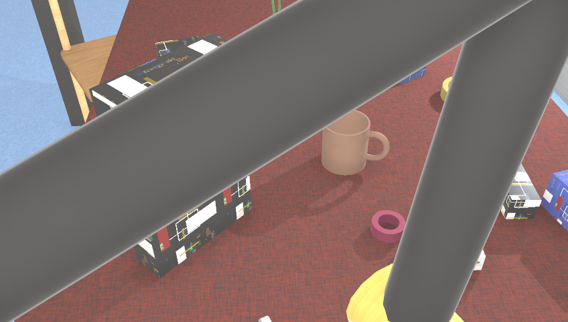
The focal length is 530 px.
- what is distance of the point at (187, 246) to the camera
(a) 1549 millimeters (b) 367 millimeters (c) 178 millimeters (d) 754 millimeters
- d
- I'd like to know which is nearer the camera: the point at (410, 79) or the mug near (349, 147).
(a) the point at (410, 79) (b) the mug near (349, 147)
- b
- what depth is the point at (227, 212) at
(a) 1269 millimeters (b) 796 millimeters
- b
- what is distance between the point at (410, 79) and the mug near (349, 147)
(a) 358 millimeters (b) 658 millimeters
- a
- Need to know the nearer one: the point at (452, 56) or the point at (136, 249).
(a) the point at (452, 56) (b) the point at (136, 249)
- b
